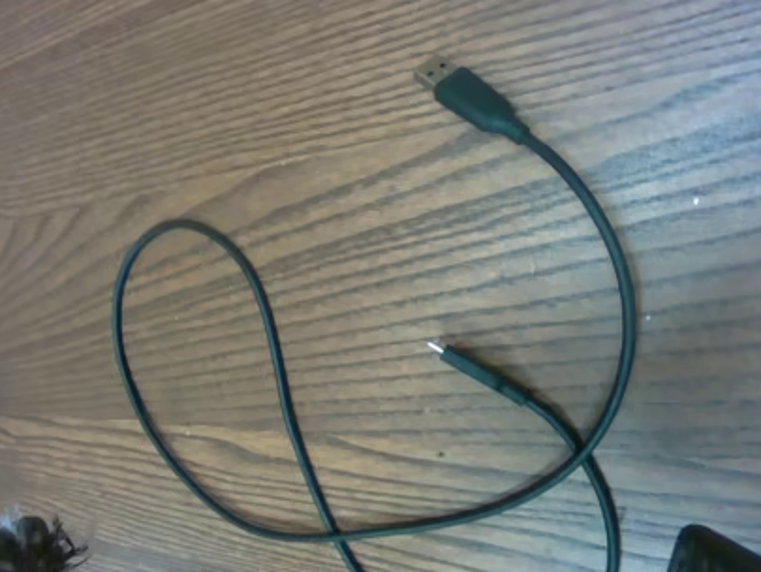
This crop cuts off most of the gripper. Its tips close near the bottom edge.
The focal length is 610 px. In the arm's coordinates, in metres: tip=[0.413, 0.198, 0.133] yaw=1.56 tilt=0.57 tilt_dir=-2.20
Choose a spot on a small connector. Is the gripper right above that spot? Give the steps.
Small connector: at (465, 95)
Where the gripper would land: (559, 390)
Gap right in the image ~ -0.036 m
Gap up in the image ~ 0.106 m
Image right, in the arm's axes = (cos(yaw), sin(yaw)) = (cos(1.56), sin(1.56)) = (0.011, 1.000)
Image up, in the arm's axes = (-sin(yaw), cos(yaw)) = (-1.000, 0.011)
Move = gap right * image right + gap up * image up = -0.036 * (0.011, 1.000) + 0.106 * (-1.000, 0.011) = (-0.106, -0.035) m
Goal = tip + move = (0.413, 0.198) + (-0.106, -0.035) = (0.307, 0.163) m
Length of the move = sqrt((-0.106)**2 + (-0.035)**2) = 0.112 m
Lined up (within 0.02 m)? 0.112 >= 0.02, so no
